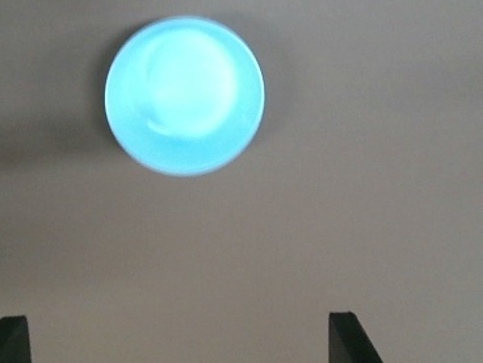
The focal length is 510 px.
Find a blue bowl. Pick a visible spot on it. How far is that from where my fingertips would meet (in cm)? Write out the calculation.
Where the fingertips would meet: at (179, 322), depth ≈ 16.4 cm
Blue bowl: at (185, 96), depth ≈ 41.4 cm
Forward = object depth - fingertip depth = 41.4 - 16.4 = 25.0 cm
Right of the fingertips ≈ -1.2 cm
Down from the fingertips ≈ -9.3 cm
Straight-line distance = √(forward² + right² + down²) = √(25.0² + (-1.2)² + (-9.3)²) = 26.7 cm
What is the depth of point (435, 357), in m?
0.543
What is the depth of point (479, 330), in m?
0.539
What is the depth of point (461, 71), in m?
0.440
